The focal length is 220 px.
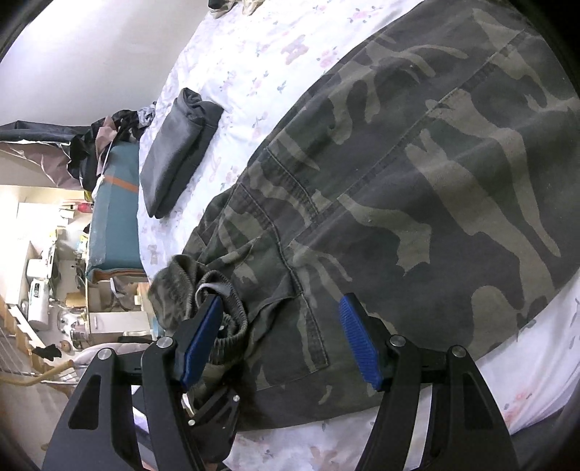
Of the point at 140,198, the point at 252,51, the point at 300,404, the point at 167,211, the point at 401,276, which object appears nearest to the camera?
the point at 401,276

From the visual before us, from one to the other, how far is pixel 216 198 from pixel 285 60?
23.2cm

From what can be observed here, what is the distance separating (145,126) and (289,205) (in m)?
1.308

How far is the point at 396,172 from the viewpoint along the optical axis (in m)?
0.144

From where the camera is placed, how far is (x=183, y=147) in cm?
38.3

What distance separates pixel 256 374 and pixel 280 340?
66 mm

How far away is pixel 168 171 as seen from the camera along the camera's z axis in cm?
41.7

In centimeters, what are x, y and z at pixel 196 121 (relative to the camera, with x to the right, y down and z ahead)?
(-16.2, -22.8, 36.1)

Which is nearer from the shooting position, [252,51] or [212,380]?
[212,380]

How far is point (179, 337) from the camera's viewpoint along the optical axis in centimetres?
7.9

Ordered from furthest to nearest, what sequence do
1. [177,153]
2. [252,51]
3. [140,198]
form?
[140,198], [177,153], [252,51]

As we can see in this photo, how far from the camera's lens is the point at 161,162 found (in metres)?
0.431

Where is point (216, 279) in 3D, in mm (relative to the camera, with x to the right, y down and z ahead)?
(-78, 46, 262)

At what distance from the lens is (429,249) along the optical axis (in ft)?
0.415

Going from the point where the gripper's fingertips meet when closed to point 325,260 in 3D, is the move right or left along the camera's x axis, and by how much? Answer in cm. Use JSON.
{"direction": "right", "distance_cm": 3.8}

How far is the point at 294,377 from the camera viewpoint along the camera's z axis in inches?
7.70

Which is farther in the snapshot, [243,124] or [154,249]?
[154,249]

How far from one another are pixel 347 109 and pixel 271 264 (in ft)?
0.559

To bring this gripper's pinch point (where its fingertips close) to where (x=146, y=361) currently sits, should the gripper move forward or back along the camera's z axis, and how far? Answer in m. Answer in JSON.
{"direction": "back", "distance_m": 0.068}

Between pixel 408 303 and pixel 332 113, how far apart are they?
0.172 meters

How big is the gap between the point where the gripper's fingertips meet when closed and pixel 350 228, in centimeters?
8.3

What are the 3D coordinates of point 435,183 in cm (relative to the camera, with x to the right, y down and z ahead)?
(10.4, -3.9, 12.0)

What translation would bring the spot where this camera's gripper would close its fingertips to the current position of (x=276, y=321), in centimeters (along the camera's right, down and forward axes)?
(-0.7, 4.9, 9.7)

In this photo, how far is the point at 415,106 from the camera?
0.392 ft

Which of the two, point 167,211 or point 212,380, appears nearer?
point 212,380

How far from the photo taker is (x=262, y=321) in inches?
9.02

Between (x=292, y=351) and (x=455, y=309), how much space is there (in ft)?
0.512
